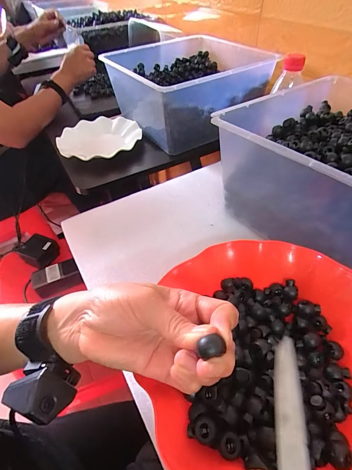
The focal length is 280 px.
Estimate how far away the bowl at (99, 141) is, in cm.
62.7
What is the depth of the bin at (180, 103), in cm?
66.4
